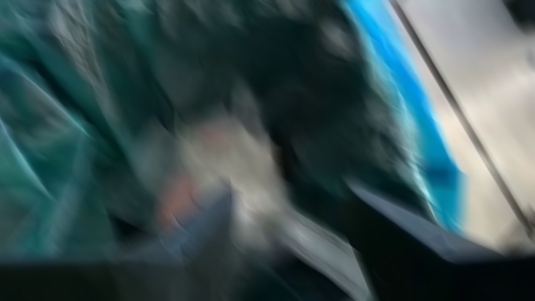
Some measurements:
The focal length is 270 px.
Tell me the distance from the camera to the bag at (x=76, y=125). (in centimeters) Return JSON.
{"result_cm": 9.9}
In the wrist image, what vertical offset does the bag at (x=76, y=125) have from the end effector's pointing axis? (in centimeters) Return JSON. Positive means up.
{"up_cm": 3.0}
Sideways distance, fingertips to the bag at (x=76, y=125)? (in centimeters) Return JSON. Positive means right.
{"right_cm": -8.1}
